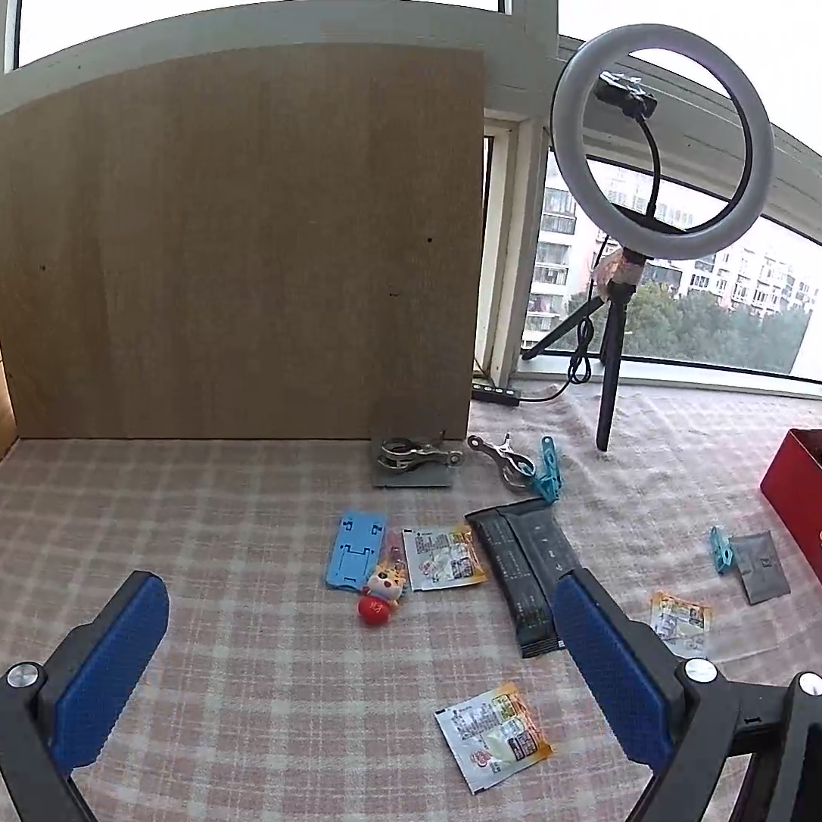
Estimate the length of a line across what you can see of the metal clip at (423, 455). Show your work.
Physical size ≈ 8.3 cm
Edge pixels: (377, 455), (461, 455)
Apparent size = 461 − 377 = 84 px
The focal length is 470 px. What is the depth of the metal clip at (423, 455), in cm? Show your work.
Distance = focal length × physical size / apparent size = 470 × 8.3 / 84 = 46.4 cm
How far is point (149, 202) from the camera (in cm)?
38.0
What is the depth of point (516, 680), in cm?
27.6
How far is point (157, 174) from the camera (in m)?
0.37
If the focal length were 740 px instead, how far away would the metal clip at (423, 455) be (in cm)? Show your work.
Distance = focal length × physical size / apparent size = 740 × 8.3 / 84 = 73.1 cm
